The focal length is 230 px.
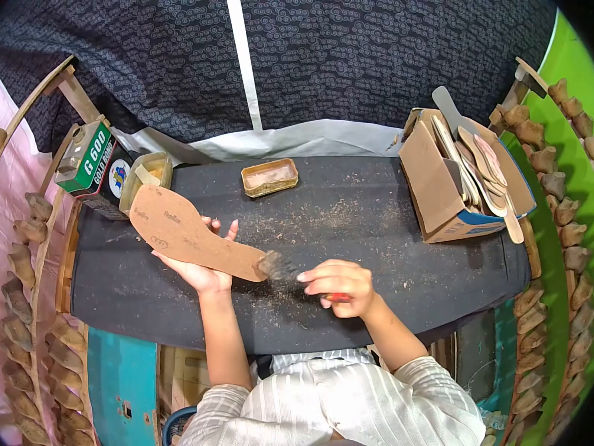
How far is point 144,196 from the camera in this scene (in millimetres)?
279

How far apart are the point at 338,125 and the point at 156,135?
0.688 metres

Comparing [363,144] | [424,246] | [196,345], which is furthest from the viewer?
[363,144]

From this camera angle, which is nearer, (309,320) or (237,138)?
(309,320)

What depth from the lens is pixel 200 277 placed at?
29.9 cm

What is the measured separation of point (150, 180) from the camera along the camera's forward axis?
1.792 ft

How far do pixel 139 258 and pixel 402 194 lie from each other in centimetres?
71.2

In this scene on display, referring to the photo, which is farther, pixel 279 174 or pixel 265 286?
pixel 279 174

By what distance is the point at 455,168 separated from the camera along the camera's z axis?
1.109 ft

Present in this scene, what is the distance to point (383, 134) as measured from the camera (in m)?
0.752

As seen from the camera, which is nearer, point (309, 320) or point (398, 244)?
point (309, 320)

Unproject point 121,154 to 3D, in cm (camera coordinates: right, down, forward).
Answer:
(-46.3, -18.6, 45.6)

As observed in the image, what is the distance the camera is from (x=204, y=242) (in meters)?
0.312

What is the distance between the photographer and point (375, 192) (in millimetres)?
573

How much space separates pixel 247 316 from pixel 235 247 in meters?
0.179

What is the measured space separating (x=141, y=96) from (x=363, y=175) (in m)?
0.692

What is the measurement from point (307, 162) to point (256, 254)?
0.324m

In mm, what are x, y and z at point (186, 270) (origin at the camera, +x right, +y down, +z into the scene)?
(-157, 68, 294)

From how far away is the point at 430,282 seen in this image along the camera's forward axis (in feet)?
1.518

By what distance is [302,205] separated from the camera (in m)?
0.554

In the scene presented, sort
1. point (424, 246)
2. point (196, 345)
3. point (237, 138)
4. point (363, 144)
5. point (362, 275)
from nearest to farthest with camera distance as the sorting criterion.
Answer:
point (362, 275), point (196, 345), point (424, 246), point (237, 138), point (363, 144)

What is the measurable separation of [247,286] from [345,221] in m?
0.275

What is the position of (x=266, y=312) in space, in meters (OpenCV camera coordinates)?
(-0.060, 0.181, 0.435)
